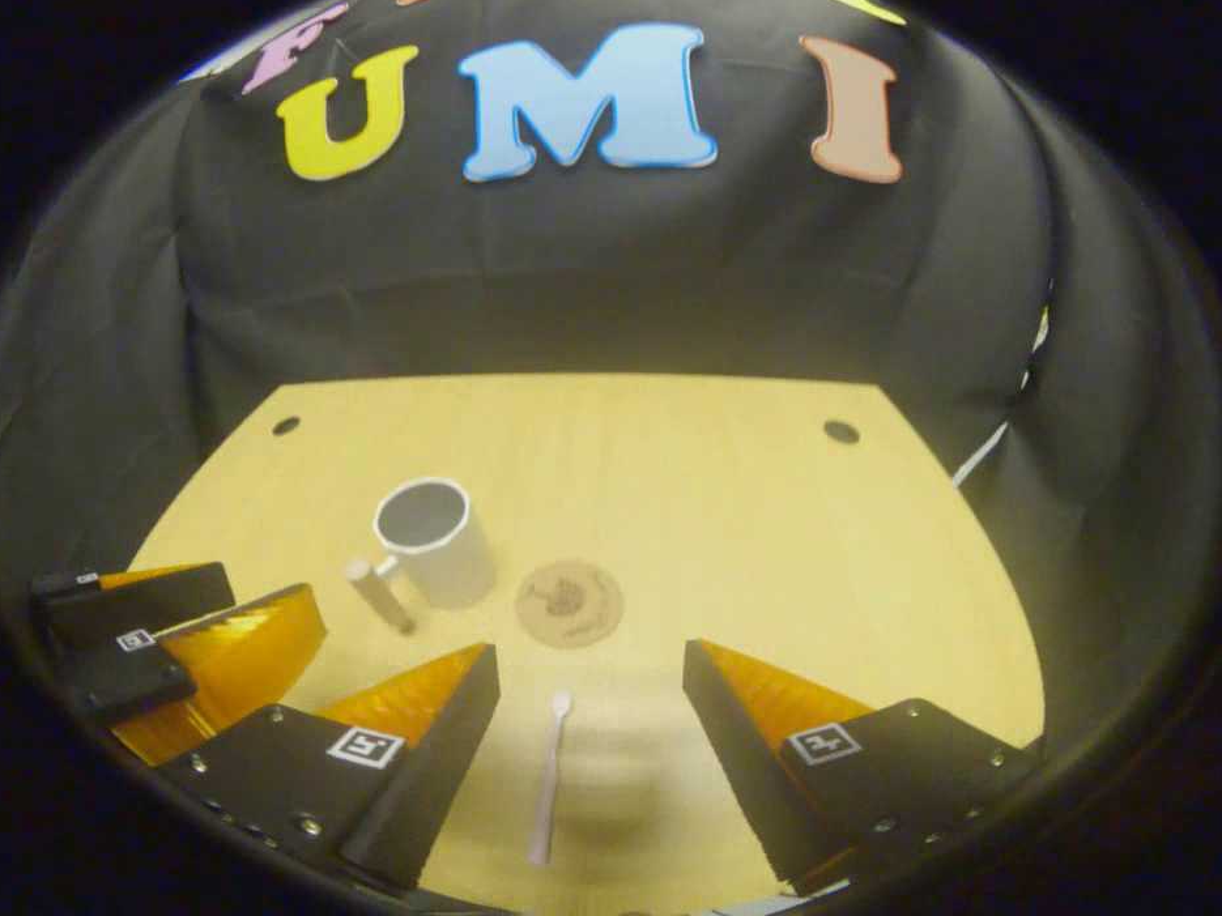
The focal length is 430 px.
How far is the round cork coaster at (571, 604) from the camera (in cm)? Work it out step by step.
Actual span ≈ 9.1 cm
Opposite edges: (516, 604), (622, 604)
Apparent span = 622 − 516 = 106 px
Depth = focal length × actual span / apparent span = 430 × 9.1 / 106 = 36.9 cm
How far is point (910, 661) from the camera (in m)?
0.25
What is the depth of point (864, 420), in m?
0.51
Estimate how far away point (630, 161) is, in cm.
39.8
